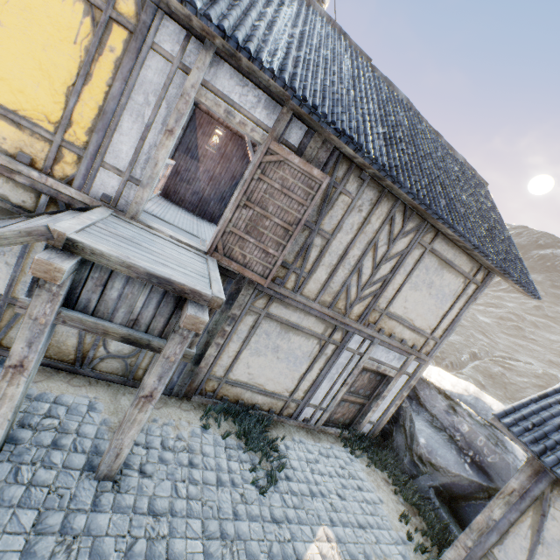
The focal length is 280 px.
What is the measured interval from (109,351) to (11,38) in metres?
4.63

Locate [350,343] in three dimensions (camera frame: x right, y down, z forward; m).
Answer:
(1.69, 1.52, 6.73)

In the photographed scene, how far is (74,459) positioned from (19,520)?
31.9 inches

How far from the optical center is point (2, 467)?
133 inches

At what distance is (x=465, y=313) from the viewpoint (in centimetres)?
752

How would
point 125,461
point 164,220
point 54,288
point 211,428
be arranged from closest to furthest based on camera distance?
point 54,288, point 125,461, point 211,428, point 164,220

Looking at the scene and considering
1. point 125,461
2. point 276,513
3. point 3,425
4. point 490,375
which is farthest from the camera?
point 490,375

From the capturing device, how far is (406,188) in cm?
496

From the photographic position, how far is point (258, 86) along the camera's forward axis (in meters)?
4.32

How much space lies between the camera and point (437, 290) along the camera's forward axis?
689cm

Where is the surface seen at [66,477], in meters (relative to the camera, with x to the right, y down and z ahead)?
(-2.78, 2.57, 3.64)

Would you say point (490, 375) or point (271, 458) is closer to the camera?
point (271, 458)

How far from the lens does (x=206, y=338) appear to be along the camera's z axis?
5.56 metres

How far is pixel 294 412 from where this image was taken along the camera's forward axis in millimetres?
6980

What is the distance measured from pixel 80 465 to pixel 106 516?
0.77m

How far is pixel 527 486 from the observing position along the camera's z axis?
16.1 ft

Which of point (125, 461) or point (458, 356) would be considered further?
point (458, 356)

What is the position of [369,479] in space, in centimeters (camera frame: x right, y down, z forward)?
(217, 483, 677)

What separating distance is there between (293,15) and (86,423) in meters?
8.21

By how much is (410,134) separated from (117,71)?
616 centimetres

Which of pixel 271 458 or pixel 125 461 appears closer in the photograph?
pixel 125 461

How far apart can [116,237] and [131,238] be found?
0.27m

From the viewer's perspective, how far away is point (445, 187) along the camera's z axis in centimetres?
643
